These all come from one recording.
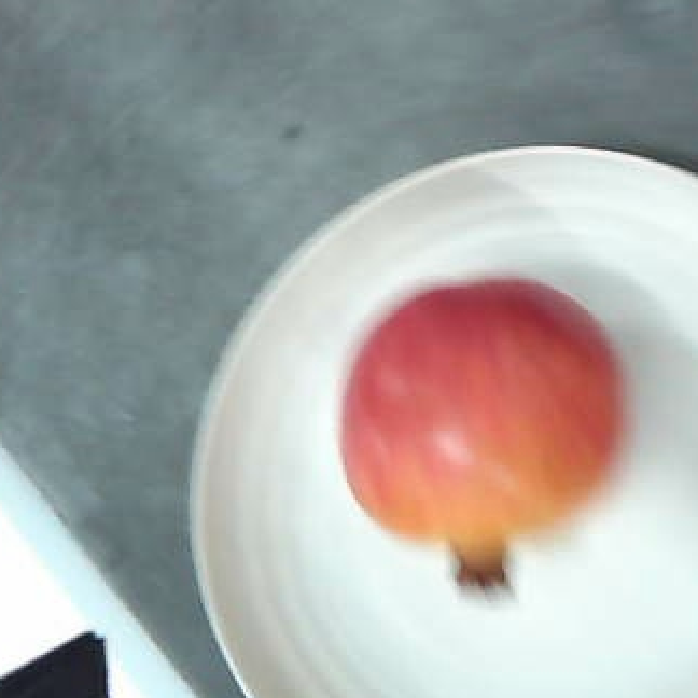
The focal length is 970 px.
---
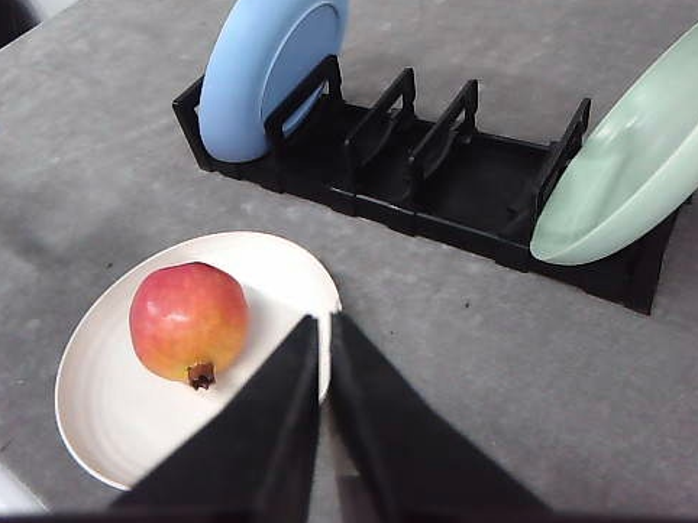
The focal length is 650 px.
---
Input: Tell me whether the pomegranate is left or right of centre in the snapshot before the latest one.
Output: right
